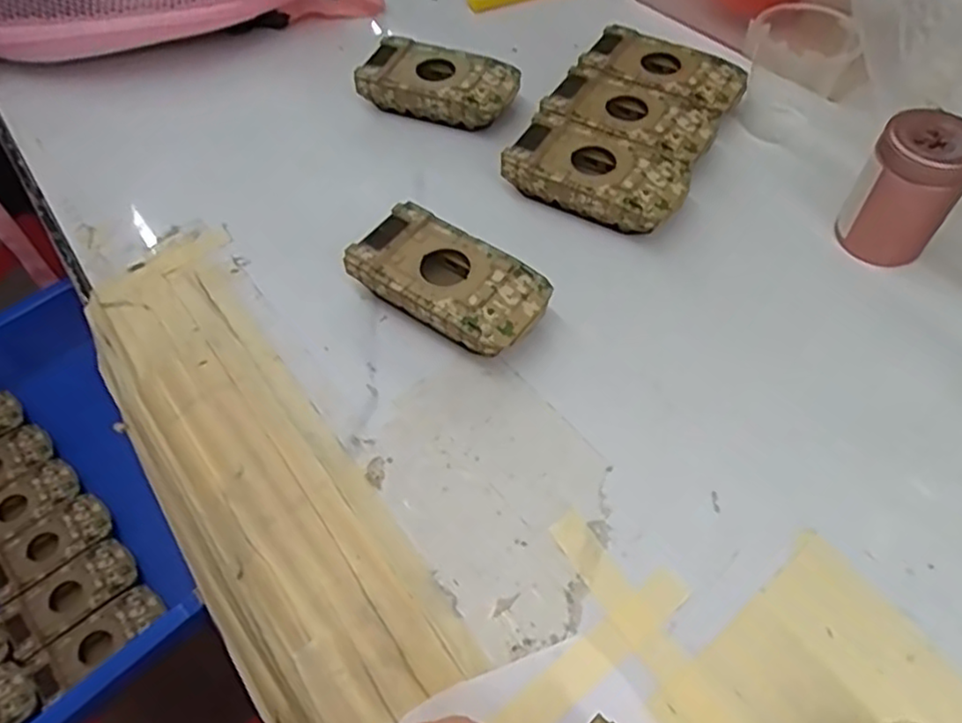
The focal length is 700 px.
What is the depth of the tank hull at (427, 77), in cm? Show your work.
Opposite edges: (358, 66), (512, 102)
Physical size ≈ 10.0 cm
Size in pixels = √((512 − 358)² + (102 − 66)²) = 158 px
Distance from the camera = focal length × physical size / size in pixels = 700 × 10.0 / 158 = 44.3 cm
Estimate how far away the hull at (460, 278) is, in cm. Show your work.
Opposite edges: (369, 232), (531, 328)
Physical size ≈ 9.4 cm
Size in pixels = √((531 − 369)² + (328 − 232)²) = 188 px
Distance from the camera = focal length × physical size / size in pixels = 700 × 9.4 / 188 = 35.0 cm
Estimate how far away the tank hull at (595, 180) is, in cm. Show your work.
Opposite edges: (513, 144), (680, 206)
Physical size ≈ 9.9 cm
Size in pixels = √((680 − 513)² + (206 − 144)²) = 178 px
Distance from the camera = focal length × physical size / size in pixels = 700 × 9.9 / 178 = 38.9 cm
